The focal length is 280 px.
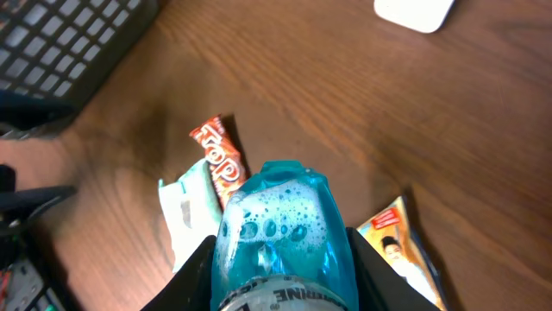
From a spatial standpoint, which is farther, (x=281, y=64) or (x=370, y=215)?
(x=281, y=64)

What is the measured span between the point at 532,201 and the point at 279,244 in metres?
0.345

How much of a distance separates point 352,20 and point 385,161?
0.678ft

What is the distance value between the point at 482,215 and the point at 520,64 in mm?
184

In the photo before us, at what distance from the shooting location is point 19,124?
0.306 metres

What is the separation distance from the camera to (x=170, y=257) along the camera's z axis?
37.3 centimetres

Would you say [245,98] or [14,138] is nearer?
[245,98]

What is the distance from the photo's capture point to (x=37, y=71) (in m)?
0.390

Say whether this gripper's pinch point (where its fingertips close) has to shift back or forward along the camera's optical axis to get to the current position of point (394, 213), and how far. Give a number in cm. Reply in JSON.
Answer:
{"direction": "forward", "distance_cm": 18.7}

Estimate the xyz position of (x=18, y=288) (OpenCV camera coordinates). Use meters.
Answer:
(-0.353, 0.185, 0.385)

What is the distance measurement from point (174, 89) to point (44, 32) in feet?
0.576

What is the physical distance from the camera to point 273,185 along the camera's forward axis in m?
0.086

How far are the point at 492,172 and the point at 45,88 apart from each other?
1.969 feet

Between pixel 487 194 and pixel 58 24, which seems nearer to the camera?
pixel 487 194

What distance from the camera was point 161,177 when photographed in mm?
407

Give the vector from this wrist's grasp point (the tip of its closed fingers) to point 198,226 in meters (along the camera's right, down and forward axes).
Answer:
(-0.090, 0.053, 0.243)

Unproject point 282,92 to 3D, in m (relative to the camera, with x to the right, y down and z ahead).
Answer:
(0.013, -0.086, 0.392)

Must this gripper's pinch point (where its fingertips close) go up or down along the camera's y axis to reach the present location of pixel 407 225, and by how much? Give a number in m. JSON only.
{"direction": "down", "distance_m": 0.037}

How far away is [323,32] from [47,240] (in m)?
0.524

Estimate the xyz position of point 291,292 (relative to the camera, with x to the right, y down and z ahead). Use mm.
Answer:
(4, 31, 63)

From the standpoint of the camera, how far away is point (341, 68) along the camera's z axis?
14.93 inches

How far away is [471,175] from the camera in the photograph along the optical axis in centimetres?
30.9

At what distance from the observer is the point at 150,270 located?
37.6 centimetres

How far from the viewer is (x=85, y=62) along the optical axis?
1.432 ft

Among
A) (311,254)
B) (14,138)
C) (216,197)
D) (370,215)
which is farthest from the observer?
(14,138)

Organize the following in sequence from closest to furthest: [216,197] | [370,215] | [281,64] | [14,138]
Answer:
[370,215], [216,197], [281,64], [14,138]

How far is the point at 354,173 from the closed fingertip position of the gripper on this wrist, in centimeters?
26.5
